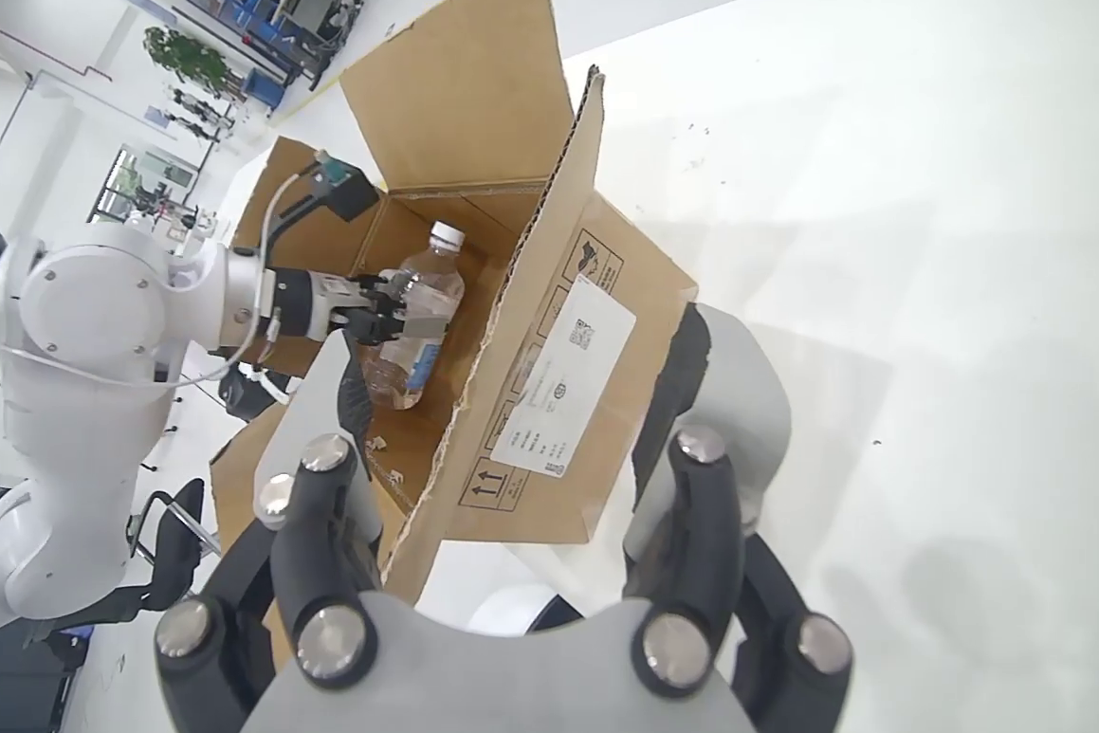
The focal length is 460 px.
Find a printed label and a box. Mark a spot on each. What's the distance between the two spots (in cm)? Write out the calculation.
Printed label: pixel (542, 433), depth ~ 29.7 cm
Box: pixel (475, 137), depth ~ 33.1 cm
Gap across the image ~ 21.4 cm
Depth gap = 33.1 - 29.7 = 3.4 cm
Distance = sqrt(gap across the image**2 + depth gap**2) = sqrt(21.4**2 + 3.4**2) = 21.7 cm
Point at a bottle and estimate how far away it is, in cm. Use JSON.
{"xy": [386, 363], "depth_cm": 42.0}
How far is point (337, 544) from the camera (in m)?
0.072
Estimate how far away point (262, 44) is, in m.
5.345
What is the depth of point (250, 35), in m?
5.276
